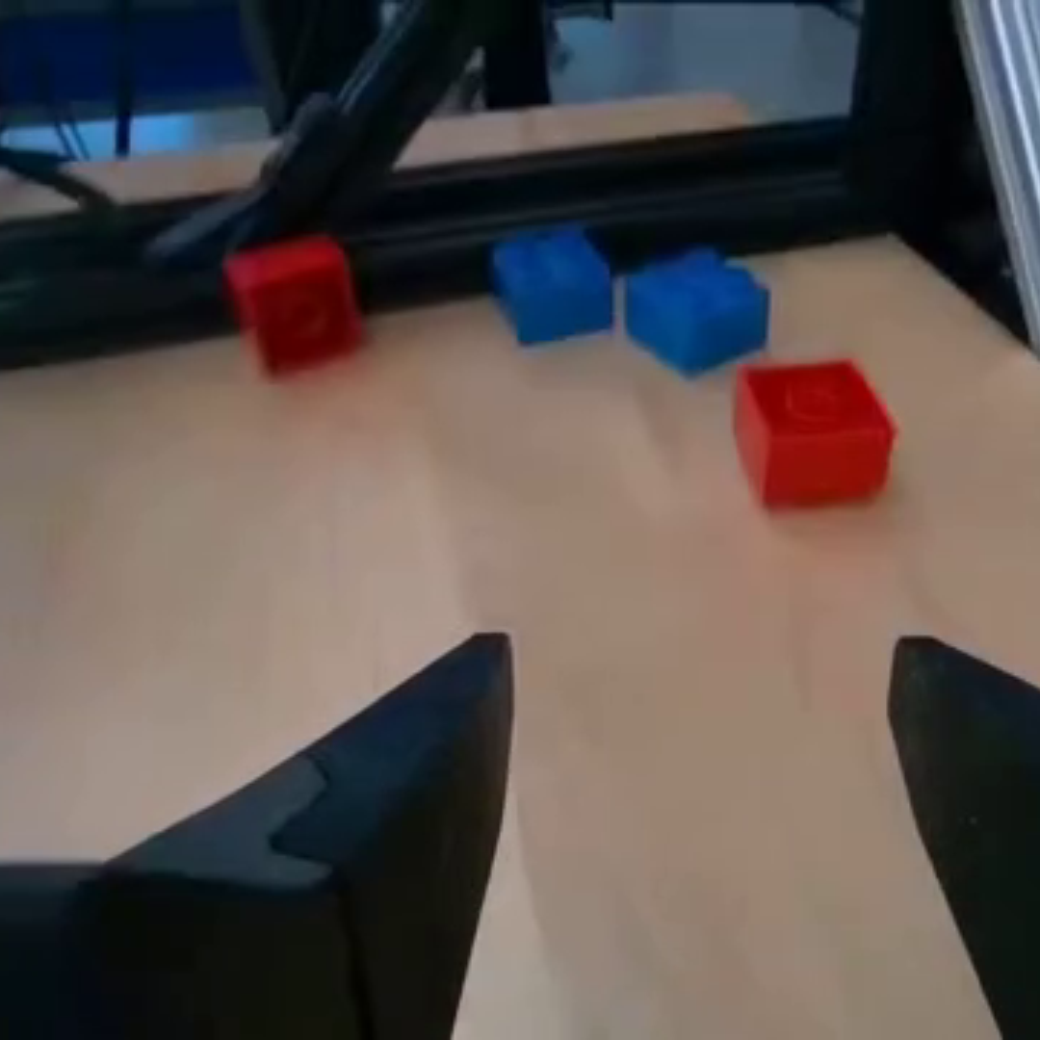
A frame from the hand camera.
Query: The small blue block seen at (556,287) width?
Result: 3.5 cm.
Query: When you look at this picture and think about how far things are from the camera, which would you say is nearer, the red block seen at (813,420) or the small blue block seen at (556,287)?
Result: The red block.
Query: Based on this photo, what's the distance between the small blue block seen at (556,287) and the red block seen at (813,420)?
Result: 10.1 cm.
